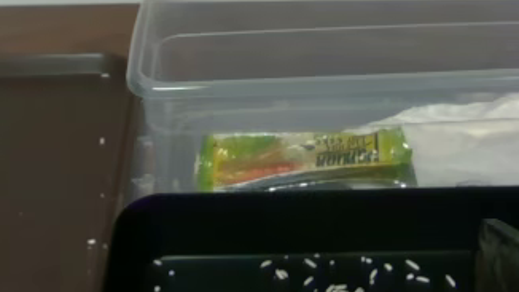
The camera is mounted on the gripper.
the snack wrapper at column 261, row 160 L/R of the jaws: right
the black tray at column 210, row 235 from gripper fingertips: 20.4 cm
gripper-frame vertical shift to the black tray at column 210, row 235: 13.1 cm down
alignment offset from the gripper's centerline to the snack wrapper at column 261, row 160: 3.2 cm to the right, 11.1 cm down
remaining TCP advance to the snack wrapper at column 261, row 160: 20.1 cm
